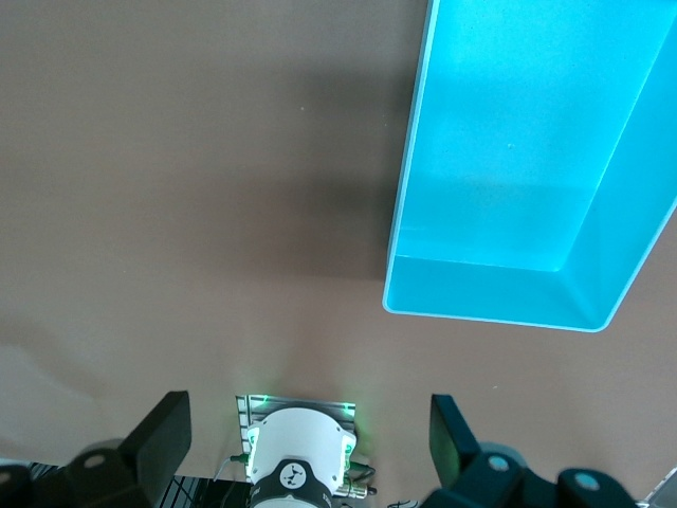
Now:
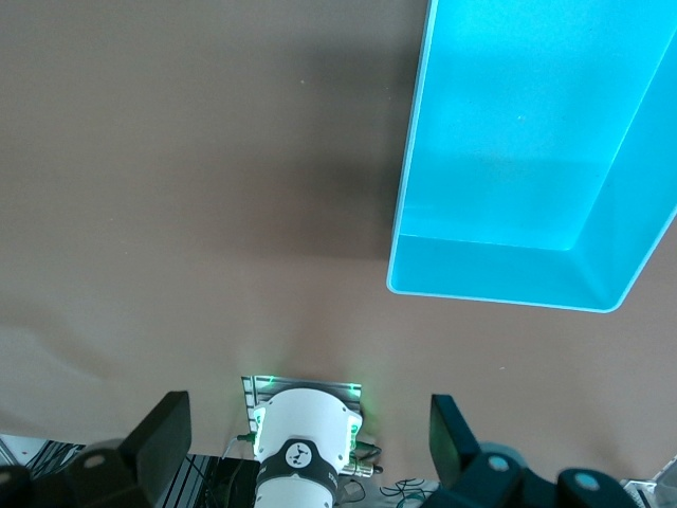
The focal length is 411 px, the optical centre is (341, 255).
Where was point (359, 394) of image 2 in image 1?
[353, 413]
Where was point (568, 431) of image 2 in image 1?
[561, 450]
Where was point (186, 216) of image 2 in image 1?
[185, 235]
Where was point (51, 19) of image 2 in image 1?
[61, 46]
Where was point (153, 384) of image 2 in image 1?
[146, 403]
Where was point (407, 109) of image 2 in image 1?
[403, 135]
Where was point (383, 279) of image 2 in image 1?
[379, 299]
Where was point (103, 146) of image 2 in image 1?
[105, 166]
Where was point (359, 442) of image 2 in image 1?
[353, 463]
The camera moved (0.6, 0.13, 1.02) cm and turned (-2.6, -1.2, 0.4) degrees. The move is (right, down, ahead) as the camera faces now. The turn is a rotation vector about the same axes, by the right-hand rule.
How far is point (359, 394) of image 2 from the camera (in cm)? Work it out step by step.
In image 1: (353, 413)
Lens distortion: small
With the camera's turn undone = (353, 413) rotated by (2.6, 1.2, -0.4) degrees = (362, 392)
Disparity in x = 362 - 359 = 3 px, too small to triangulate
Depth by eye: about 67.8 cm
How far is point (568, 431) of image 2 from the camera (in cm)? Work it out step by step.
In image 1: (561, 450)
Lens distortion: small
With the camera's turn undone = (561, 450) rotated by (2.6, 1.2, -0.4) degrees = (569, 428)
Disparity in y = 428 - 431 = -3 px, too small to triangulate
Depth by eye: about 69.8 cm
